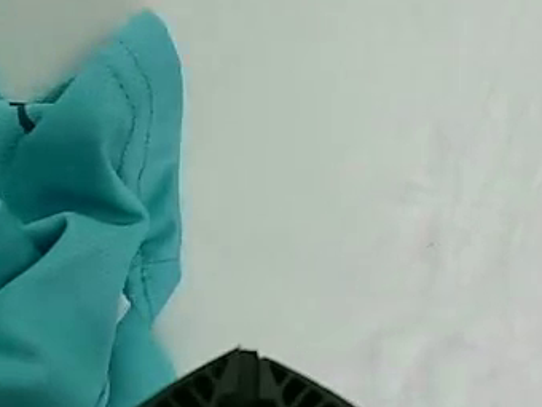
1. Can you tell how far the spot at pixel <362, 276> is from the camera? (Unit: cm)
19.9
2. Please give distance of the spot at pixel <541, 335> from the spot at pixel <16, 377>. (Unit: cm)
13.8
3. How much further from the camera does the spot at pixel <294, 283> appear to be than the spot at pixel <16, 377>? (Unit: cm)
5.6
4. What's the spatial distance between the spot at pixel <287, 104> and the spot at pixel <362, 276>? (Unit: cm)
5.1
5. Kindly provide the distance between the spot at pixel <128, 342> and the spot at pixel <295, 273>. (Unit: cm)
4.9
6. The spot at pixel <541, 335> is less than 40 cm from camera, true? (yes/no)
yes
